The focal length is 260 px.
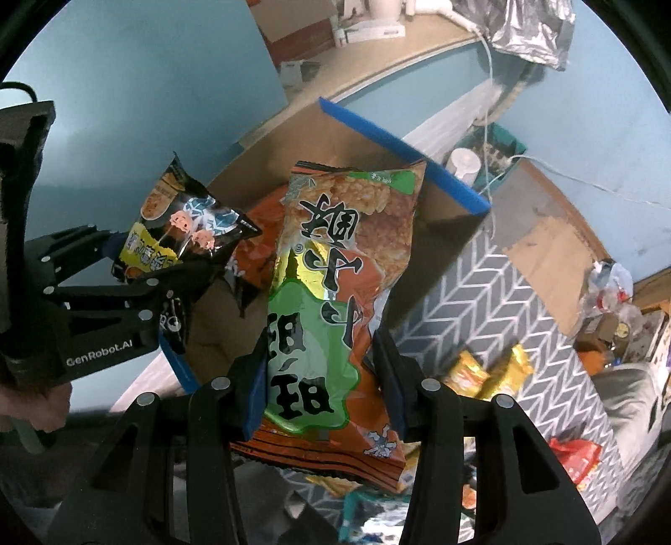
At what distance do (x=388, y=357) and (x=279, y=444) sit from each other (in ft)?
0.18

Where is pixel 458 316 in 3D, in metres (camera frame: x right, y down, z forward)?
(0.153, 0.050, 0.264)

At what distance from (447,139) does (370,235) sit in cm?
101.5

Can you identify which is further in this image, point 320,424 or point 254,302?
point 254,302

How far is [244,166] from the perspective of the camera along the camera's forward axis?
262 millimetres

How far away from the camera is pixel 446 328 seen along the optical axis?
264 mm

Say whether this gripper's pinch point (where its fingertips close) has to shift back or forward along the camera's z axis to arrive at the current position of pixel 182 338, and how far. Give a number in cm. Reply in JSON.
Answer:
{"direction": "forward", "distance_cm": 2.6}

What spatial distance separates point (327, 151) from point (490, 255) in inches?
9.99

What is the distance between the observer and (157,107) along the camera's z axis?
22.7 cm

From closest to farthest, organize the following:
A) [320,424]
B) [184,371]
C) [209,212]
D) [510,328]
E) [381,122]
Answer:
[320,424]
[209,212]
[184,371]
[510,328]
[381,122]

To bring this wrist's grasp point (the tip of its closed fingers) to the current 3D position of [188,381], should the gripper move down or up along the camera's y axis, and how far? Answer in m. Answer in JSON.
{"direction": "down", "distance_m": 0.061}

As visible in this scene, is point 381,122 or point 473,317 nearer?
point 473,317

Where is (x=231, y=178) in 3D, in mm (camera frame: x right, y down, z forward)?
(-102, -104, 261)

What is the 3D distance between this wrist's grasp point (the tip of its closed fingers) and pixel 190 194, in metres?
0.12

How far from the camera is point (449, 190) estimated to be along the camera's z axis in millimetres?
205

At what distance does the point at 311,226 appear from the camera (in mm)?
103

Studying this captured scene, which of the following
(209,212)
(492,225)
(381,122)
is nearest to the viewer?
(209,212)

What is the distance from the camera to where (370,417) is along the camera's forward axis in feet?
0.28

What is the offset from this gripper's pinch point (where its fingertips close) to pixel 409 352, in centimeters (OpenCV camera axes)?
(9.4, 5.2, 13.7)

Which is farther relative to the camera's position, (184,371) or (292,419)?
(184,371)

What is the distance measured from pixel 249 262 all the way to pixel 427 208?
0.20m

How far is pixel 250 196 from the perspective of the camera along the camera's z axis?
300mm

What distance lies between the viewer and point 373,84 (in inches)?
16.00

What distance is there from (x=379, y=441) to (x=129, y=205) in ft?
1.36

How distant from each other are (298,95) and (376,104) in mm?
198

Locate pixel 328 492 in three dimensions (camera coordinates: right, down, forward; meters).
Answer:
(0.005, 0.271, 0.234)

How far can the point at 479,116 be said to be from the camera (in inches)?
33.47
